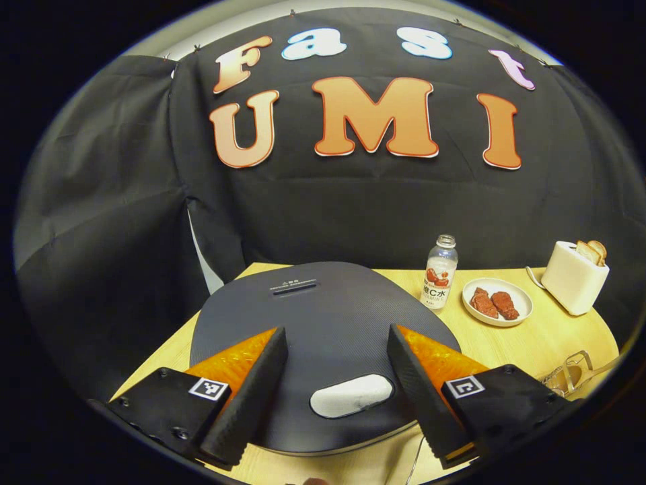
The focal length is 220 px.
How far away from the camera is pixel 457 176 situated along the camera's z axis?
1.648 ft

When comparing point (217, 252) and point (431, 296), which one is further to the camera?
point (217, 252)

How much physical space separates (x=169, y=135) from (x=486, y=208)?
130.6 cm

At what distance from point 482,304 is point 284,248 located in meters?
0.687

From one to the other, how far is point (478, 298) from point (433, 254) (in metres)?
0.214

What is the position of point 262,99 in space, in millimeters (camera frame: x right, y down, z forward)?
(-214, -554, 560)

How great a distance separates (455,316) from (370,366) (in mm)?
421

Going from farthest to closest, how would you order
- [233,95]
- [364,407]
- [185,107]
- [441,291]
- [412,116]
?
1. [185,107]
2. [233,95]
3. [412,116]
4. [441,291]
5. [364,407]

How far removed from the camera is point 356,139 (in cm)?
54.6

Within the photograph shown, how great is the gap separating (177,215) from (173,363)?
0.728m

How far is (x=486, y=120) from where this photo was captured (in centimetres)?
39.0

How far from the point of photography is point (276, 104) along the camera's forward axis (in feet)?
1.836

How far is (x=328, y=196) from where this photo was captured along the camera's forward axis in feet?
2.134

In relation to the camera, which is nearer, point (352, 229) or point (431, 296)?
point (431, 296)

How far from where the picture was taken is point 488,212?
511mm

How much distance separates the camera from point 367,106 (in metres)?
0.490

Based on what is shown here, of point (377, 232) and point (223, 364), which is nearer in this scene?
point (223, 364)

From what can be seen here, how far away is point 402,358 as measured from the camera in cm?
10.4

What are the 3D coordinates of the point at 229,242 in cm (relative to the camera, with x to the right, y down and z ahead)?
(-43.8, -0.3, 94.4)

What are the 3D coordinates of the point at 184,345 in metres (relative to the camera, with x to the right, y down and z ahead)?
(-0.322, 0.265, 0.362)

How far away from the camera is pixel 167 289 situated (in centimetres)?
73.1

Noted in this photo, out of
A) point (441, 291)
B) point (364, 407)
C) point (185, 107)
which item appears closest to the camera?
point (364, 407)

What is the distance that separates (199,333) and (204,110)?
0.972 m
